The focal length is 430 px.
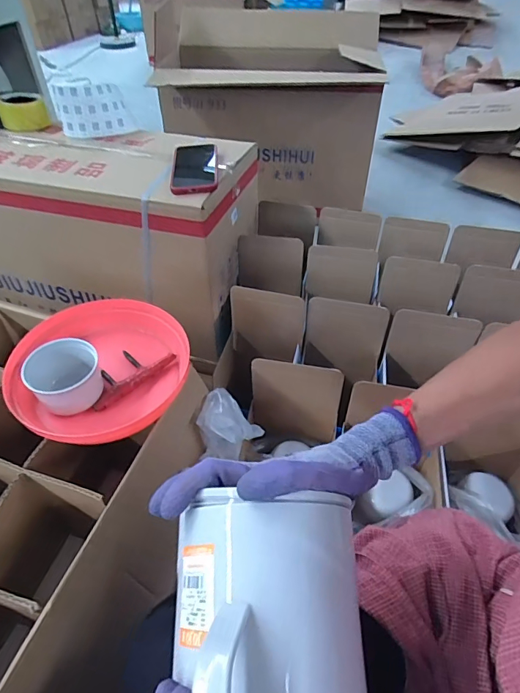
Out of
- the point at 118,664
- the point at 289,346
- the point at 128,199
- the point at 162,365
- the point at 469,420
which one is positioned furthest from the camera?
the point at 289,346

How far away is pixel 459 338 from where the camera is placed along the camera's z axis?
705 mm

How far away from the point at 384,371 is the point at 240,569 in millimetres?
595

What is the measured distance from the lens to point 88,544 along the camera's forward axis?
0.459 meters

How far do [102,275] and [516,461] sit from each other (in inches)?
33.10

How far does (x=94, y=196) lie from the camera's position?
754 millimetres

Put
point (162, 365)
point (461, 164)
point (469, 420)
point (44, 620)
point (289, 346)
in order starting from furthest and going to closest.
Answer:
1. point (461, 164)
2. point (289, 346)
3. point (162, 365)
4. point (44, 620)
5. point (469, 420)

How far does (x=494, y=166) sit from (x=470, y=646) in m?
2.070

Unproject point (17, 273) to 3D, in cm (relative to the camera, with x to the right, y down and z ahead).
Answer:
(-55.5, -16.7, 97.8)

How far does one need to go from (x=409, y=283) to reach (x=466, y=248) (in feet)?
0.603

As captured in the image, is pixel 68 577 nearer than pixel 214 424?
Yes

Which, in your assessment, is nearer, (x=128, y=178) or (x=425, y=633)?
(x=425, y=633)

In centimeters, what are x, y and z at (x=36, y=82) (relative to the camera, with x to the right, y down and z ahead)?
(-112.4, -132.7, 214.1)

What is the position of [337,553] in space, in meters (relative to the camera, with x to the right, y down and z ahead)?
(0.051, 0.137, 0.281)

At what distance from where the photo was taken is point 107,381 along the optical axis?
23.07 inches

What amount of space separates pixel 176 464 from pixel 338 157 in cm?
132.4

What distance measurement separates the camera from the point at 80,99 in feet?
2.819

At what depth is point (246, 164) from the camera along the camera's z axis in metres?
0.850

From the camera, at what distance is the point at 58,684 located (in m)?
0.426

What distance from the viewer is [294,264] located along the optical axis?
0.887 m

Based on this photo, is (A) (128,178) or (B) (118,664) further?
(A) (128,178)

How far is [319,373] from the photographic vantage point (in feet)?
2.020

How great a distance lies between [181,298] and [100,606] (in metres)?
0.581
